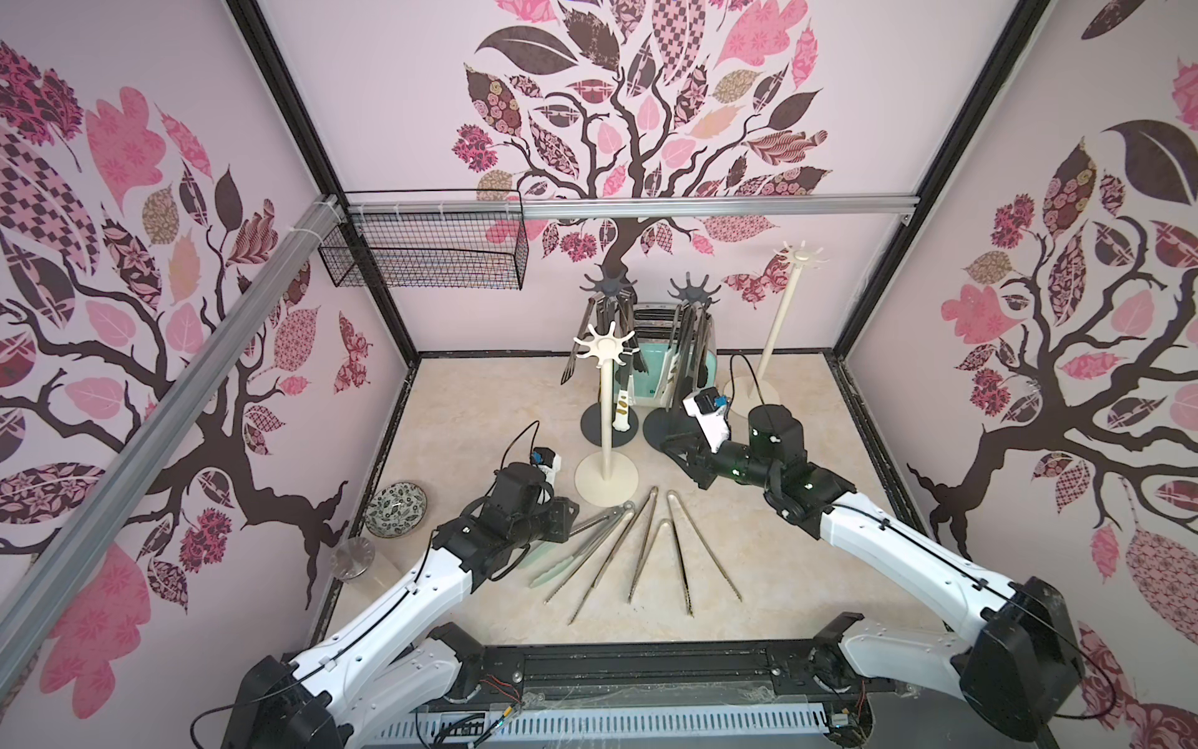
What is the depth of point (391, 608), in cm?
47.7
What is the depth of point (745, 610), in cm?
82.3
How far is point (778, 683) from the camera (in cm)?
74.8
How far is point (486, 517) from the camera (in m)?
0.616
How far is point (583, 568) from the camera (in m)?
0.874
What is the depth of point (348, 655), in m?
0.433
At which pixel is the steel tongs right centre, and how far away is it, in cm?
(671, 496), 96.5 cm
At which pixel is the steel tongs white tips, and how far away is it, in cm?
(666, 385), 86.5 cm
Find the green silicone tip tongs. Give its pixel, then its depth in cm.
(546, 563), 87.5 cm
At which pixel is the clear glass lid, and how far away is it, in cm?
(351, 558), 73.1 cm
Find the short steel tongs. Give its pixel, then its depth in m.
(666, 522), 0.923 m
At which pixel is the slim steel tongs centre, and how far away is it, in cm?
(644, 535), 89.4 cm
